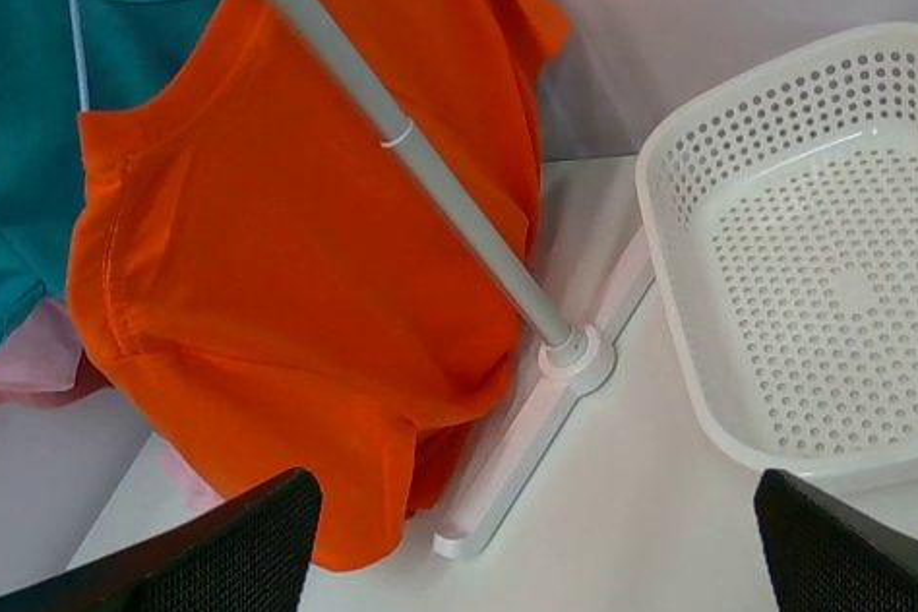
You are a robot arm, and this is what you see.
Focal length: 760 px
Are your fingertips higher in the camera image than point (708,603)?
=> Yes
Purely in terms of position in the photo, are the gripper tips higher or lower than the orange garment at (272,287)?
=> Lower
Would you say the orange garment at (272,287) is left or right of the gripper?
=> Left
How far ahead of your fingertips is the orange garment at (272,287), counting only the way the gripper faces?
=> Around 24.3 cm
